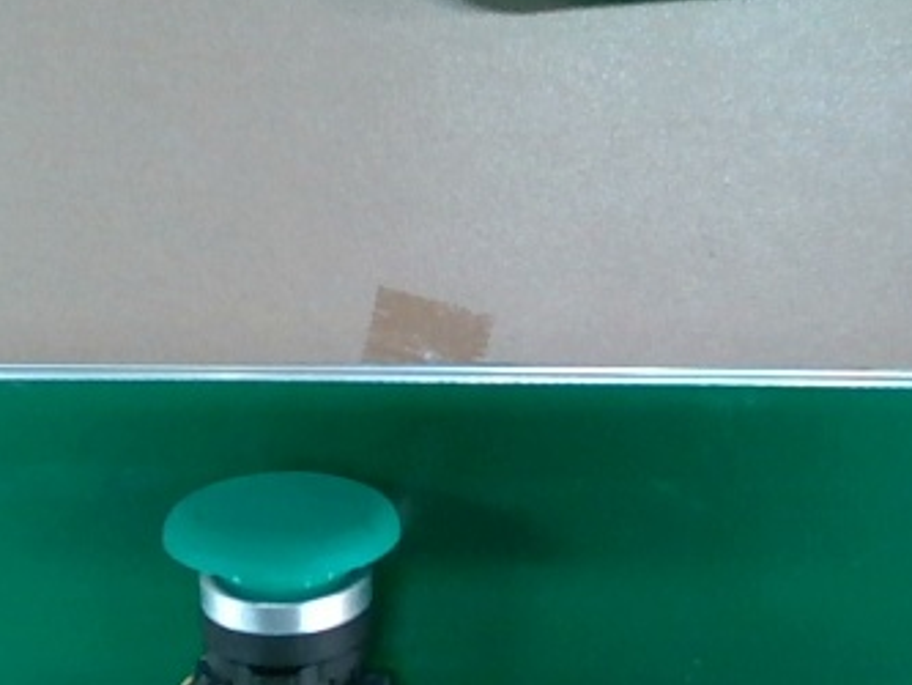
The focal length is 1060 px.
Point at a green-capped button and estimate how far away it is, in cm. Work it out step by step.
Location: (286, 535)
Endpoints: (165, 537), (398, 537)
Size in pixels = 398 - 165 = 233 px
Physical size ~ 3.9 cm
Distance from the camera = focal length * physical size / size in pixels = 1060 * 3.9 / 233 = 17.7 cm
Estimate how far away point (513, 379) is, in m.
0.189
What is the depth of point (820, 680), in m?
0.193
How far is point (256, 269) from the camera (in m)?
0.261
